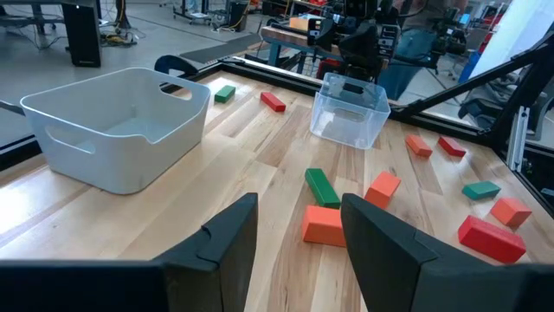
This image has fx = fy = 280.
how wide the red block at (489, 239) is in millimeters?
~37 mm

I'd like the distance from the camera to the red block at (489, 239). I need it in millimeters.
~343 mm

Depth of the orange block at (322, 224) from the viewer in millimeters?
~299 mm

